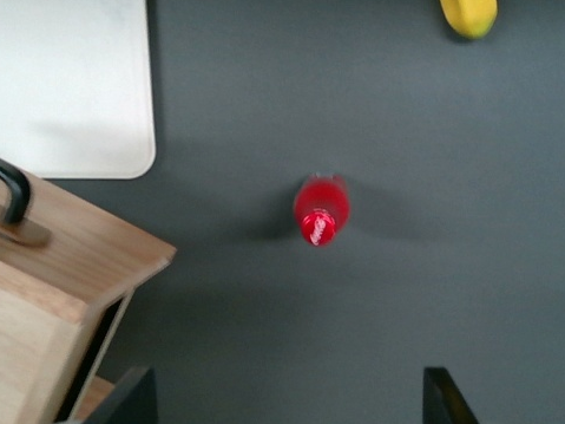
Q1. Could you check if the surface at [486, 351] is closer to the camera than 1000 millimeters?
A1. Yes

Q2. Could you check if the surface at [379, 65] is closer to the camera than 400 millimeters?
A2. No

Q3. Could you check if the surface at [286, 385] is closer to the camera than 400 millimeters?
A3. No

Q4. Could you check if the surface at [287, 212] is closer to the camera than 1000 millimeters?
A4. Yes

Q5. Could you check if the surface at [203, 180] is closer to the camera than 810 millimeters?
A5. Yes

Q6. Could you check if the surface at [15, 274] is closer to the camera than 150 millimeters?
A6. No

